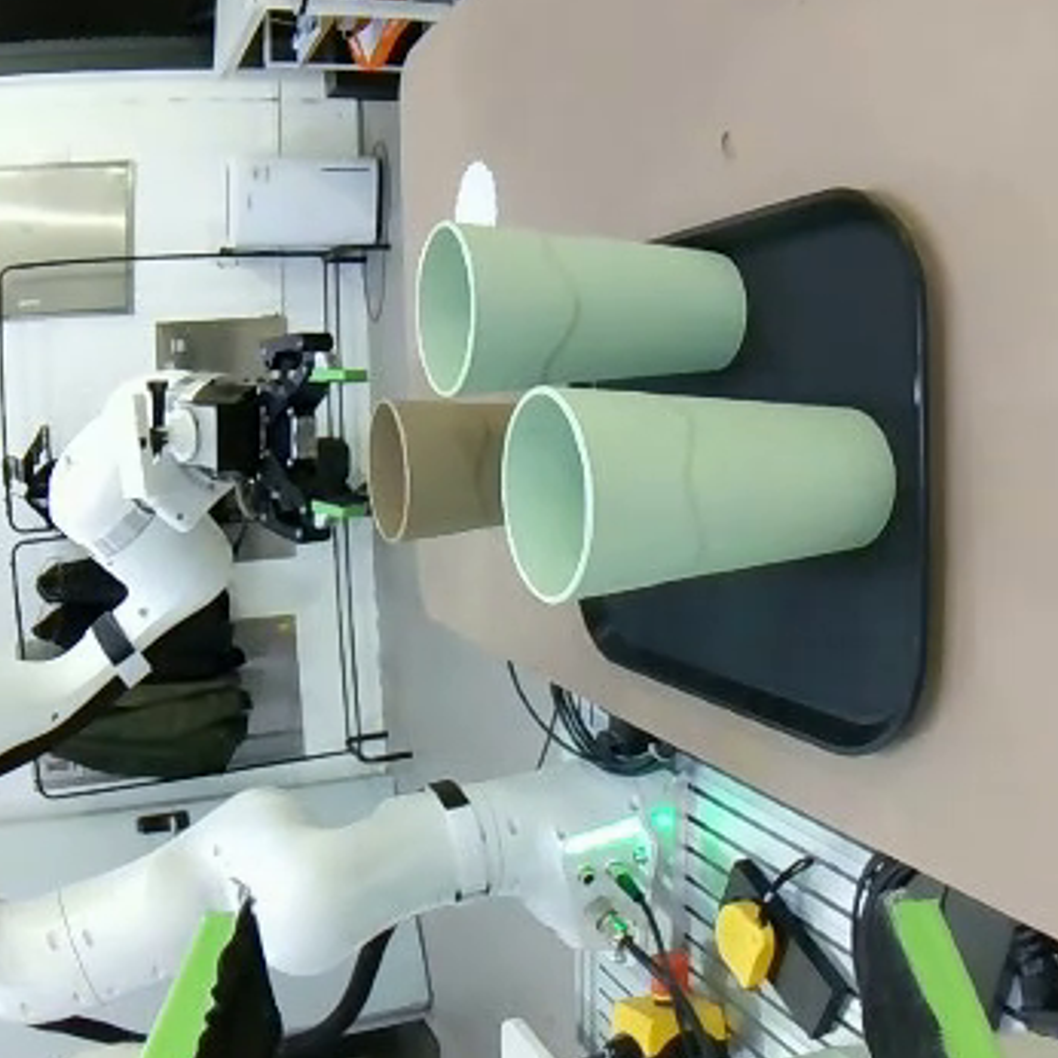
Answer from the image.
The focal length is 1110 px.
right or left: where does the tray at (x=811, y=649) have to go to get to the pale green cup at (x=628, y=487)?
left
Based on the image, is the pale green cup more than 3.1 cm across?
yes
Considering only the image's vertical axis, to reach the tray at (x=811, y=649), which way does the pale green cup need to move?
down
